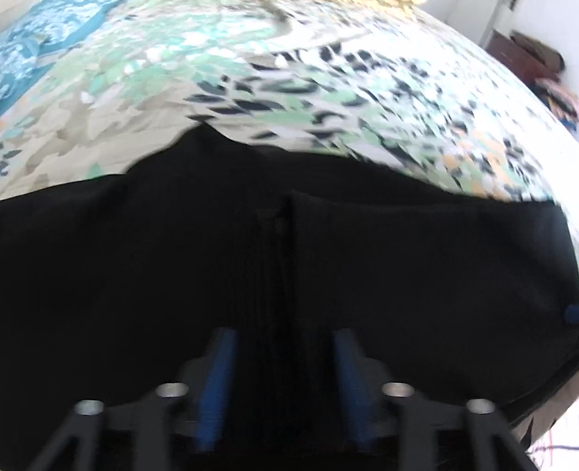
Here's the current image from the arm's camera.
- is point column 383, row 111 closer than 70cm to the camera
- yes
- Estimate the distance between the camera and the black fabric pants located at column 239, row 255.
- 14.3cm
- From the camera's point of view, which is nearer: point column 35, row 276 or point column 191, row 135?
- point column 35, row 276
